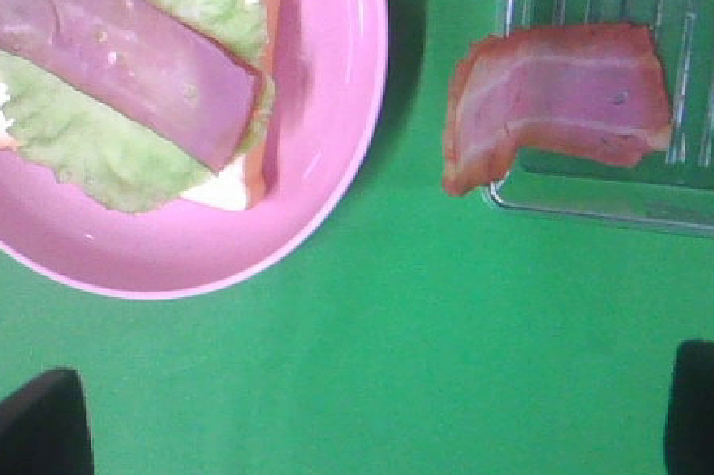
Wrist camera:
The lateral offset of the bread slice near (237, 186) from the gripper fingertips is 1.7 inches left.
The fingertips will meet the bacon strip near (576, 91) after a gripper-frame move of 3.1 inches right, 0.4 inches up and 7.0 inches forward.
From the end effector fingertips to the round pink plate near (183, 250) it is 8.5 inches.
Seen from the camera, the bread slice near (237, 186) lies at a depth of 11.8 inches.
